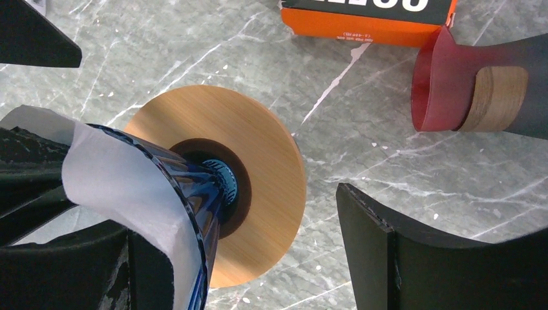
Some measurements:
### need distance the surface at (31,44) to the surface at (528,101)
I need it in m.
Approx. 0.300m

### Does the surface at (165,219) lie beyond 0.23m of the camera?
Nope

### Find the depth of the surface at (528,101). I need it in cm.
Approx. 18.8cm

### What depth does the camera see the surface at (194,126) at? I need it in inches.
Approx. 6.3in

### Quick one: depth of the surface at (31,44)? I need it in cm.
Approx. 14.2cm

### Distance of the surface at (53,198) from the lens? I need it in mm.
Approx. 110mm

